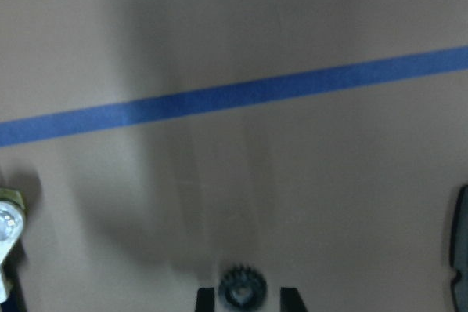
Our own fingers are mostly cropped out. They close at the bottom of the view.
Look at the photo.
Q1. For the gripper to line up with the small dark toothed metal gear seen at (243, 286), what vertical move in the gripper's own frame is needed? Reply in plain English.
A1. In the wrist camera image, the vertical offset of the small dark toothed metal gear seen at (243, 286) from the gripper's pointing line is 0.7cm up.

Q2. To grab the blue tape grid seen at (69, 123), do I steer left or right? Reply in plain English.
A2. In the photo, the blue tape grid seen at (69, 123) is found to the left of the gripper.

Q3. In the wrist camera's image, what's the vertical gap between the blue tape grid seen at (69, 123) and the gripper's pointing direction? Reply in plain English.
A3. In the gripper's frame, the blue tape grid seen at (69, 123)'s up/down displacement from the approach line is 8.1cm up.

